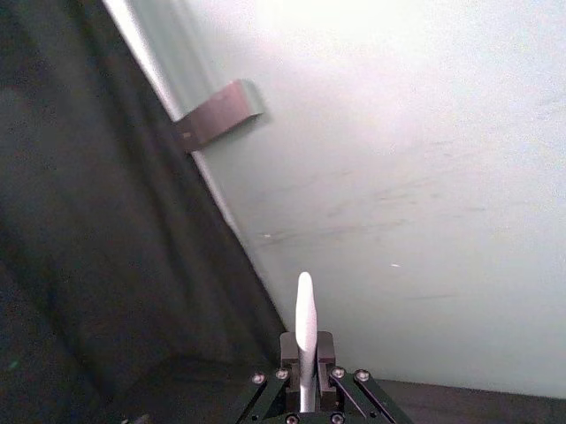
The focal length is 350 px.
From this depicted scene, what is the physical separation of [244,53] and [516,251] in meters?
0.690

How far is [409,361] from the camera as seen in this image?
0.883 metres

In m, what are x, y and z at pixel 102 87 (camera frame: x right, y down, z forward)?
(-0.455, -0.318, 0.872)

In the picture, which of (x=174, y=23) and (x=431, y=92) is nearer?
(x=431, y=92)

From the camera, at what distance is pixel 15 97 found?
0.762m

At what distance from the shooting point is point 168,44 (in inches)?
34.53

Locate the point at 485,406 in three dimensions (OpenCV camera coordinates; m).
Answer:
(0.247, 0.236, 0.418)

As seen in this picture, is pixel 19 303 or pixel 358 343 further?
pixel 358 343

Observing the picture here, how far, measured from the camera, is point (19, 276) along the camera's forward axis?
29.68 inches

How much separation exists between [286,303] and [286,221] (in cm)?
28.2

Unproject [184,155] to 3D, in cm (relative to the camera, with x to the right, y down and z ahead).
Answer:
(-27.1, -15.7, 96.0)

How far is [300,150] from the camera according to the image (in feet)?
2.646

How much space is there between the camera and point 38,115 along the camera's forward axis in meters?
0.787

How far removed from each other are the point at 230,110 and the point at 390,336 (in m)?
0.685

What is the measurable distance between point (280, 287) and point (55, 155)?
0.672m

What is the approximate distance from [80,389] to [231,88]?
79.2 cm

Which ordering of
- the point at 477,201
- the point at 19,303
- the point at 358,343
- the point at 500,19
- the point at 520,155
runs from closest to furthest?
the point at 500,19, the point at 520,155, the point at 477,201, the point at 19,303, the point at 358,343

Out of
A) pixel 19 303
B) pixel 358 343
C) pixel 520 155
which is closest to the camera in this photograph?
pixel 520 155

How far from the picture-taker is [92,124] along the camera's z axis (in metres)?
0.856

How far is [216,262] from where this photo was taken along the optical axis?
100.3 centimetres

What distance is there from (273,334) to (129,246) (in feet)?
1.582

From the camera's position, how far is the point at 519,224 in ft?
2.049

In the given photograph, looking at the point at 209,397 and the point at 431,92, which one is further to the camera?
the point at 209,397
